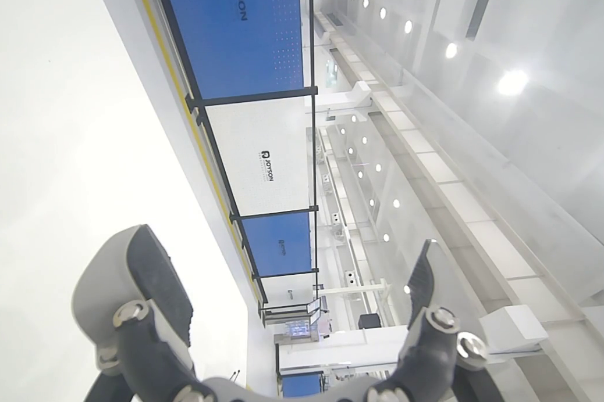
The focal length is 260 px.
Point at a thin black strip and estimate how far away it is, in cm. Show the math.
Pixel: (304, 91)
Edge pixels: (194, 105), (317, 89)
Span in pixels = √((317 - 194)² + (105 - 89)²) = 124 px
Real span ≈ 98.6 cm
Depth = focal length × real span / span in pixels = 260 × 98.6 / 124 = 206.7 cm
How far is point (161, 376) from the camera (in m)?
0.068
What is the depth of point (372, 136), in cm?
571.4
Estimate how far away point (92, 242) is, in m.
0.280
